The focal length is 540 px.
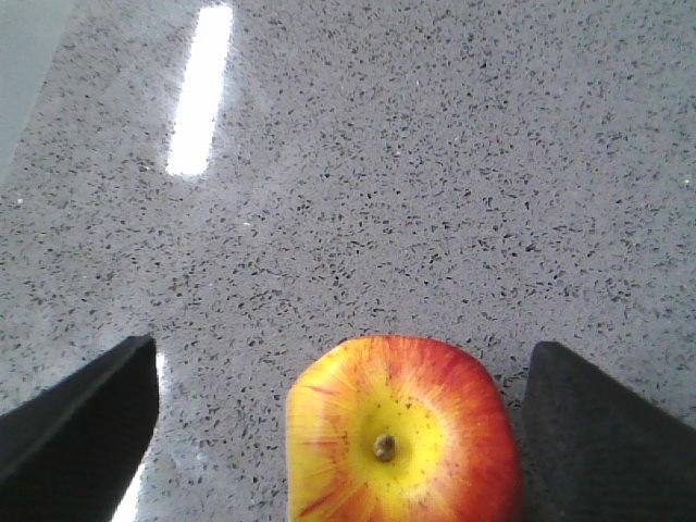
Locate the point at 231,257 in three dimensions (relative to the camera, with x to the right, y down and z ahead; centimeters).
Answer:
(-5.4, 0.6, 25.0)

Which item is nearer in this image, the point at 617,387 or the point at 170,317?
the point at 617,387

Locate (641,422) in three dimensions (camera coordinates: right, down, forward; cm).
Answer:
(4.3, 2.6, 7.8)

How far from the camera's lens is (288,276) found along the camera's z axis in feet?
0.794

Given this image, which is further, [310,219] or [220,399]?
[310,219]

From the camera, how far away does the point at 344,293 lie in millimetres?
236

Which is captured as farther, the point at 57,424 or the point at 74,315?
the point at 74,315

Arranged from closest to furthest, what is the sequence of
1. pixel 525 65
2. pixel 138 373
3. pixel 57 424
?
pixel 57 424, pixel 138 373, pixel 525 65

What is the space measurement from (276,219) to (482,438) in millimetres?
149

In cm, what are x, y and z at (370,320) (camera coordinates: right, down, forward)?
(1.0, 3.3, 22.9)

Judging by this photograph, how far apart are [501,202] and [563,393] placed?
0.164 m

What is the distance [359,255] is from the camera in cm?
24.4

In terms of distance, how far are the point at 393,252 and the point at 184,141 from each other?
0.424 ft

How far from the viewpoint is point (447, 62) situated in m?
0.292

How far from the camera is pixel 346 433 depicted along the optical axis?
14.6cm

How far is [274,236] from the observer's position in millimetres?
253

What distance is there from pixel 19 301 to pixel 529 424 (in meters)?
0.235

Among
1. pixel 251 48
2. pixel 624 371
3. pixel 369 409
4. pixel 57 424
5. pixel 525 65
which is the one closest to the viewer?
pixel 57 424

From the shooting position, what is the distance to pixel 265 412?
8.46 inches

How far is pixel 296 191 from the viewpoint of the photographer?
26.3 cm

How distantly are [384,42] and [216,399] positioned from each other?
8.27 inches

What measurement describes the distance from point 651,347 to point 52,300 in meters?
0.257

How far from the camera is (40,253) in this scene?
26.1cm
